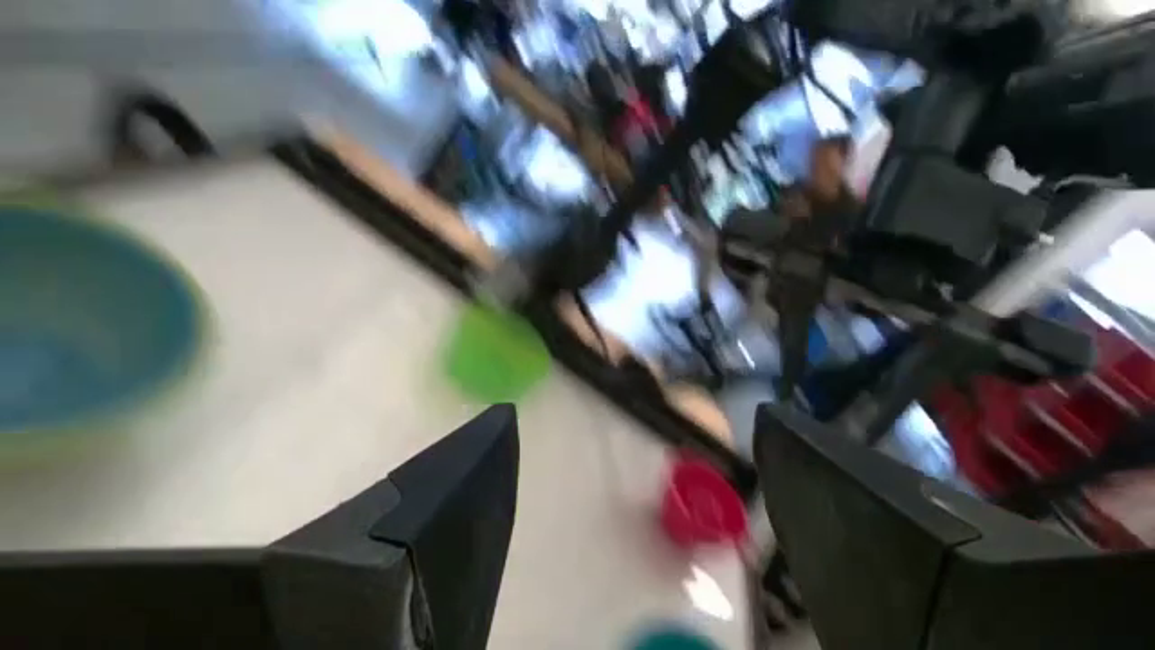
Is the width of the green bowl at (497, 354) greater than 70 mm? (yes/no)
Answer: Yes.
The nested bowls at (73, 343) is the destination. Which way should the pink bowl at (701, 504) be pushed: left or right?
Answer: Left.
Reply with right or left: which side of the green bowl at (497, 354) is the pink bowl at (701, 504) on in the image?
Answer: Right.
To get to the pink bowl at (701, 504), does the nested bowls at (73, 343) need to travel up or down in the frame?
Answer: Down.
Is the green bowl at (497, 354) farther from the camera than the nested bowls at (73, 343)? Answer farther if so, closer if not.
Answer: Farther.
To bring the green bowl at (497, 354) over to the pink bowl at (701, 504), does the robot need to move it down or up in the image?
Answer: Down.
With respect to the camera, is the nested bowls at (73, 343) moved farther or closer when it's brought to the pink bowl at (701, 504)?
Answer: Farther.
